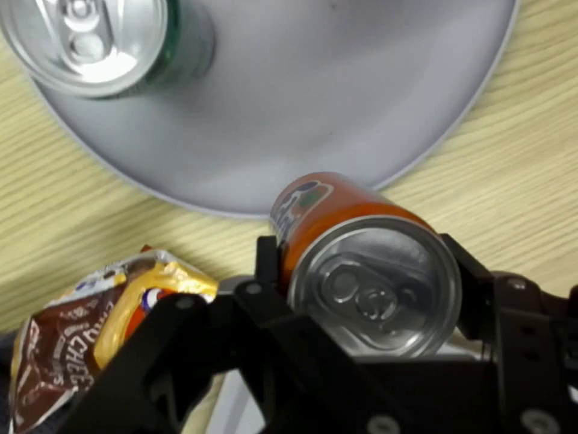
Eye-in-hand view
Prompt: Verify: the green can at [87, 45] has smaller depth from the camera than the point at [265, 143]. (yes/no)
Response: yes

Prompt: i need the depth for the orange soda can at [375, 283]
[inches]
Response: The camera is 5.6 in from the orange soda can at [375, 283].

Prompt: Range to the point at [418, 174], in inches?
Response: The camera is 10.4 in from the point at [418, 174].

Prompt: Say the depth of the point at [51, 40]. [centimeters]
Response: I'd say 13.7 cm.

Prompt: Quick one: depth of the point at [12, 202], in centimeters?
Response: The point at [12, 202] sits about 25.4 cm away.

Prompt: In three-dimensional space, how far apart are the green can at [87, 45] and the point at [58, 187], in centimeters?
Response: Approximately 14.0 cm.

